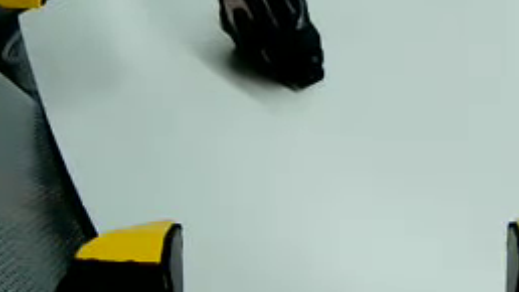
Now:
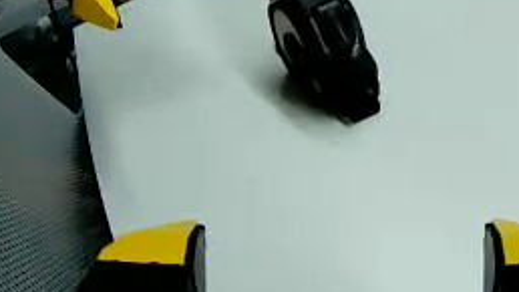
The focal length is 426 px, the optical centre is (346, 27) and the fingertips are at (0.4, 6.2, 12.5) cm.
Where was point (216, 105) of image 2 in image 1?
[167, 79]
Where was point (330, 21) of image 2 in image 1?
out of view
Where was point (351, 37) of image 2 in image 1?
[297, 10]
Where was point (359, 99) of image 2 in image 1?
[305, 68]
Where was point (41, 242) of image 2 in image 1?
[18, 227]
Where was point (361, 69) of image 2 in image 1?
[306, 40]
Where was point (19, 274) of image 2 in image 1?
[5, 259]
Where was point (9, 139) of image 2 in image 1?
out of view
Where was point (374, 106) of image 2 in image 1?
[319, 73]
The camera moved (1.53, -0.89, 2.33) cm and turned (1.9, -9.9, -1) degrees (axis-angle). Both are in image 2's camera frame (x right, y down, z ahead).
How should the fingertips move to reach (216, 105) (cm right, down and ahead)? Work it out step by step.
Same point in image 1: (167, 79)
Lens distortion: too large to triangulate
Depth: about 33.0 cm
Right of the camera: about -10.5 cm
Down from the camera: about 6.3 cm
Offset = (right, down, depth) - fingertips = (-10.5, 6.3, 33.0) - (0.4, 6.2, 12.5) = (-10.9, 0.1, 20.5) cm
Between the fingers? no
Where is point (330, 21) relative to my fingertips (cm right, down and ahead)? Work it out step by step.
Same point in image 1: out of view, so can't triangulate
Depth: about 28.0 cm
Right of the camera = (x - centre x) * depth / focal length = (330 - 346) * 28.0 / 426 = -1.1 cm
Down from the camera = (y - centre y) * depth / focal length = (21 - 27) * 28.0 / 426 = -0.4 cm
Offset = (right, down, depth) - fingertips = (-1.1, -0.4, 28.0) - (0.4, 6.2, 12.5) = (-1.5, -6.6, 15.5) cm
Between the fingers? no
